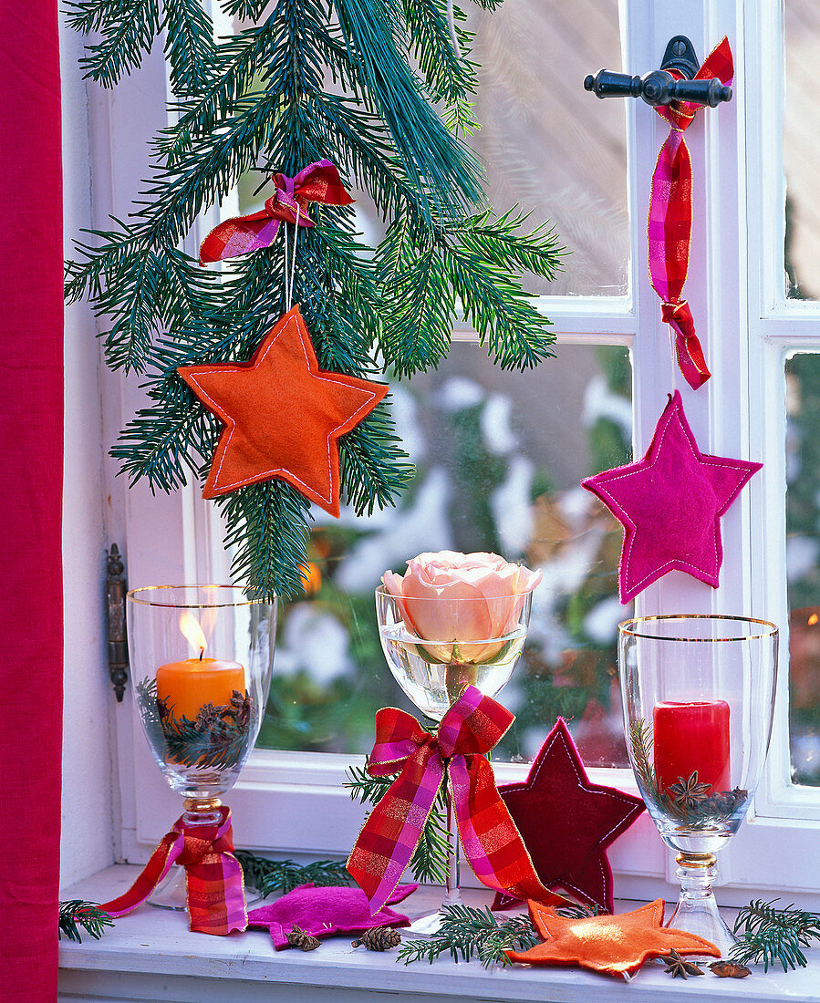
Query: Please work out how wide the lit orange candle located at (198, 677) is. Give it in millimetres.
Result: About 49 millimetres
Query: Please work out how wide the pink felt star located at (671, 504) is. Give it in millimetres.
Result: About 81 millimetres
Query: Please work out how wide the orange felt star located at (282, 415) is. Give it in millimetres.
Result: About 101 millimetres
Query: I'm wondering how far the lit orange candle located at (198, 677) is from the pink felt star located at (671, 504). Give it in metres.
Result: About 0.283 metres
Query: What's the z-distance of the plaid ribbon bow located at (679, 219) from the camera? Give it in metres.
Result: About 0.922 metres
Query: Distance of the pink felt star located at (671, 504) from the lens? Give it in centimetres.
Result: About 93.6 centimetres
